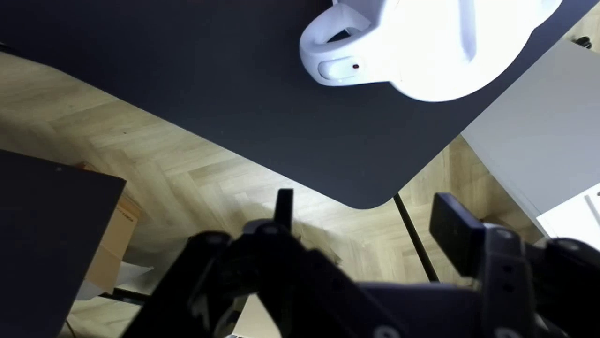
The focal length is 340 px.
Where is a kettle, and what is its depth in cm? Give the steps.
Pixel: (436, 47)
Edge pixels: (299, 51), (521, 51)
Size in pixels = 521 − 299 = 222 px
Actual size ≈ 17.8 cm
Depth = focal length × actual size ÷ size in pixels = 340 × 17.8 ÷ 222 = 27.3 cm
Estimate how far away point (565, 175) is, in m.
0.99
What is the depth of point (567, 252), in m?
0.11
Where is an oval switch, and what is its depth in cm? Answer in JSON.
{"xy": [338, 68], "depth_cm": 27.6}
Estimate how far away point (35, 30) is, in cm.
39.4
